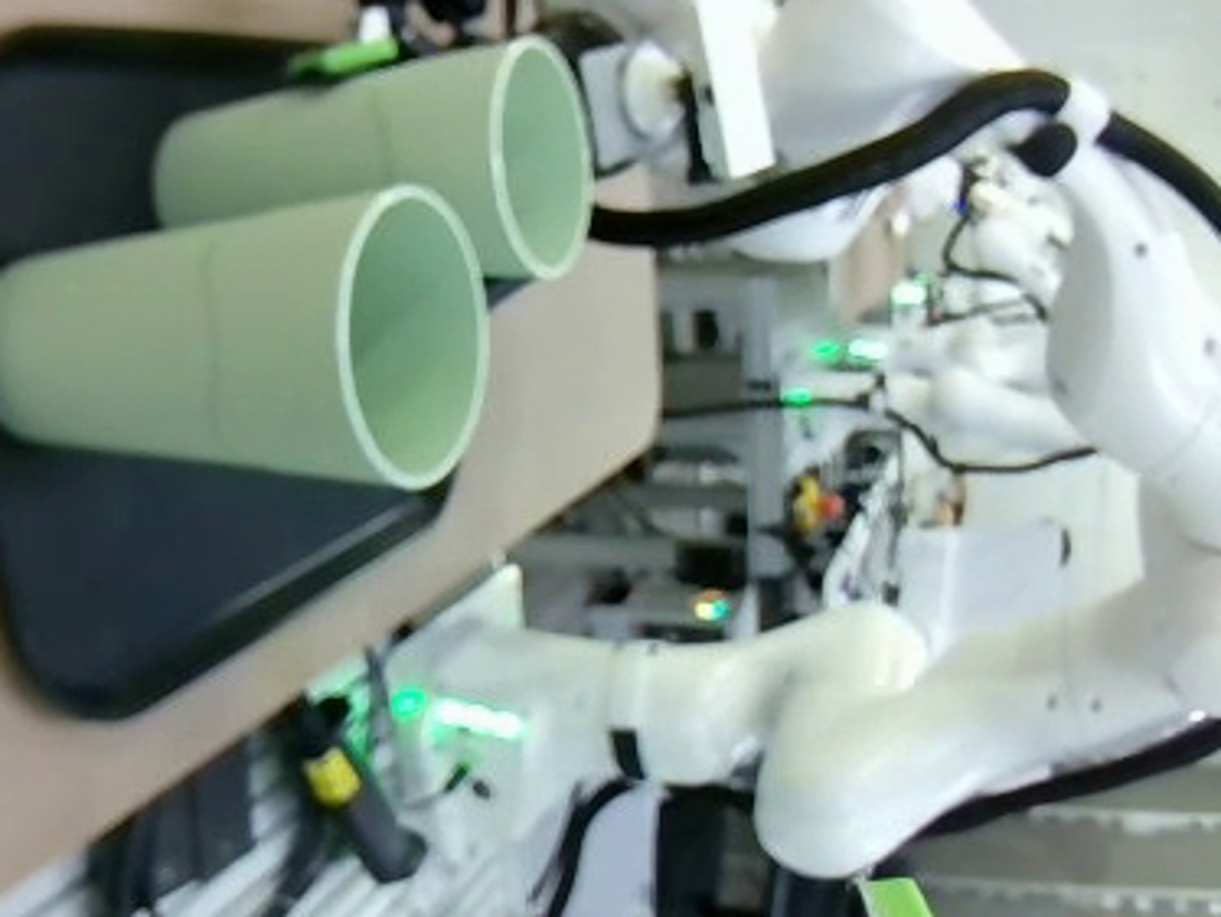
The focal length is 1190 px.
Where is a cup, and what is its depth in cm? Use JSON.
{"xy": [308, 337], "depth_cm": 30.6}
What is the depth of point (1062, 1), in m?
4.013
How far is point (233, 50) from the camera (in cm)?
48.6
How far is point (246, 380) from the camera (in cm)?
32.2
